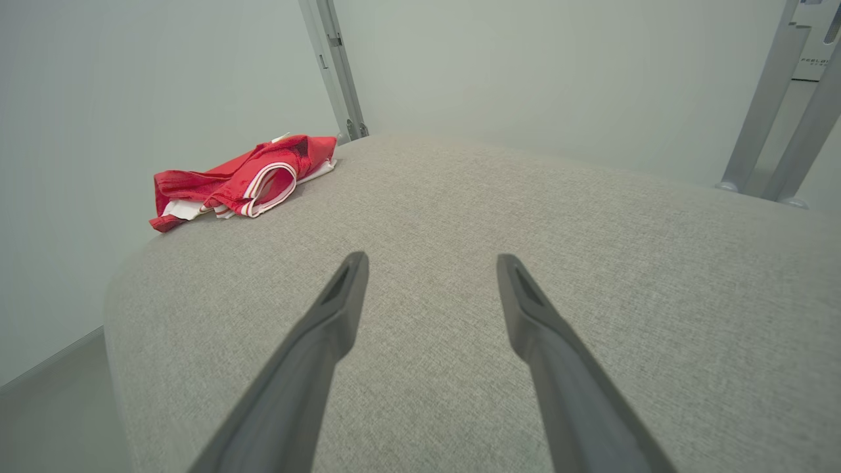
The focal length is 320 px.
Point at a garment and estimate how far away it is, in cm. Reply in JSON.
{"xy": [243, 177], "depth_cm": 40.1}
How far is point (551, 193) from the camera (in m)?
0.315
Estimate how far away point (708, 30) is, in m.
0.436
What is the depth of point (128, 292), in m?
0.345
